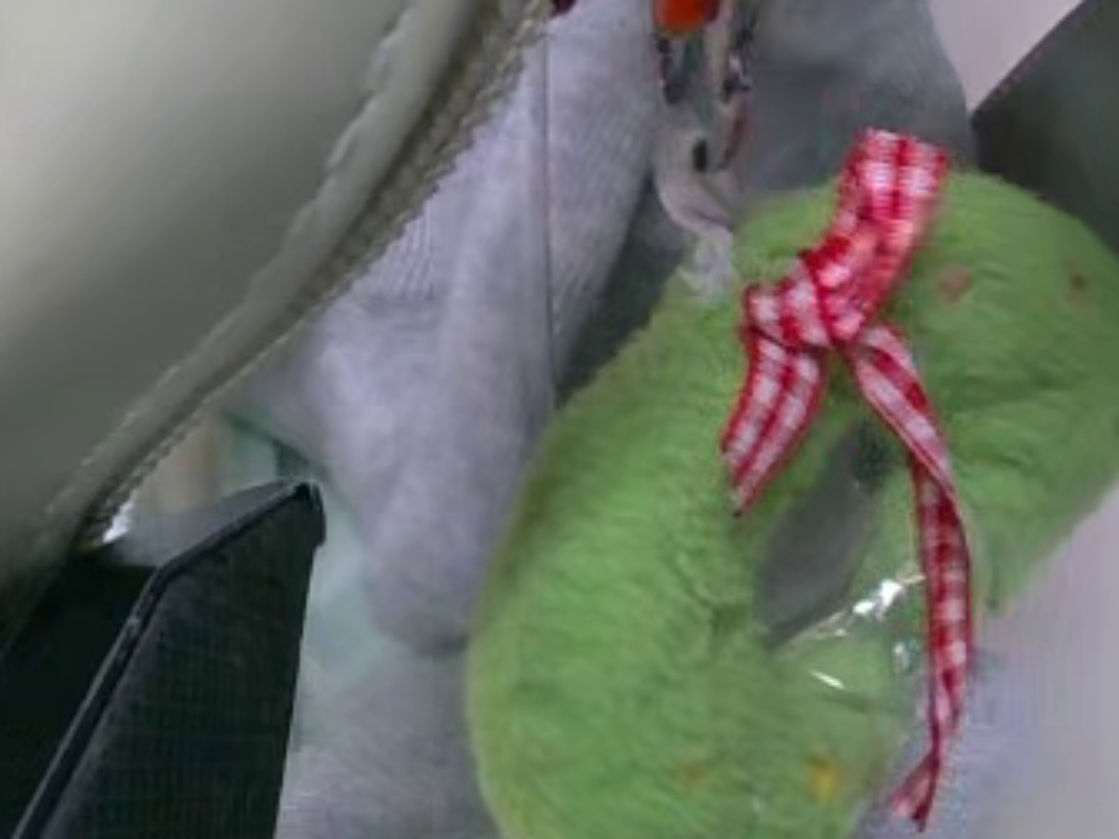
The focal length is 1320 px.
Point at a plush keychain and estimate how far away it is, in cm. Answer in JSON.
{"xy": [924, 317], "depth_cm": 13.7}
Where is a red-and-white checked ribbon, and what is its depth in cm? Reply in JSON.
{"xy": [814, 317], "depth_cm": 13.0}
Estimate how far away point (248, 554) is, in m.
0.08
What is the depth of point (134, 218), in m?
0.06
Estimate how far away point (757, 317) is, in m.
0.13
